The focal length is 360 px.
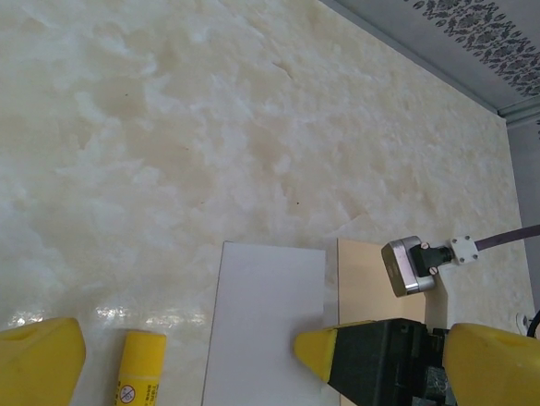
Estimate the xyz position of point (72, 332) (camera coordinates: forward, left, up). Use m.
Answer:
(0.089, 0.050, -0.032)

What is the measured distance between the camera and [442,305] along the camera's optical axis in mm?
250

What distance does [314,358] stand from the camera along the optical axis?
251mm

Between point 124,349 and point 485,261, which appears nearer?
point 124,349

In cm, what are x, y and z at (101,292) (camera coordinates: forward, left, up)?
(23.3, 11.0, -5.8)

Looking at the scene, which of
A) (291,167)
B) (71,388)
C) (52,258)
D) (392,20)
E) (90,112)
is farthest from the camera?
(392,20)

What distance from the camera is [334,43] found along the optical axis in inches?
17.31

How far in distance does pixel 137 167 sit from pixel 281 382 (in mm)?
197

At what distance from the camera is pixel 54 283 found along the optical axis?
0.217 meters

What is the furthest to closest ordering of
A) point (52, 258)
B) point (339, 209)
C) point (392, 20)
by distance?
point (392, 20) → point (339, 209) → point (52, 258)

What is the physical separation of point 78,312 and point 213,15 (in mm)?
274

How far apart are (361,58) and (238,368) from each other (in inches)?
15.48

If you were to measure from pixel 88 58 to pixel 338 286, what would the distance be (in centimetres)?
29.5

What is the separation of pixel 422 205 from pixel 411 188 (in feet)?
0.104

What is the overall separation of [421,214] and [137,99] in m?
0.384

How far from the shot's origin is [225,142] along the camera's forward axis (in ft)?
1.036

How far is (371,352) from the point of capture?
23.6 centimetres

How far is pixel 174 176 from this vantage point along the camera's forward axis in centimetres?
28.0

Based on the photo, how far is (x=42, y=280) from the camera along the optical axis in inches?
8.42

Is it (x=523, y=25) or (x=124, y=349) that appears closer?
(x=124, y=349)

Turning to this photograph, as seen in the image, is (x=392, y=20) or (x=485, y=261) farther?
(x=485, y=261)

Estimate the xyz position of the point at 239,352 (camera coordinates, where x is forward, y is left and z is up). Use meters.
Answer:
(0.283, 0.024, -0.117)

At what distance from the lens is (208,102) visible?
312 millimetres
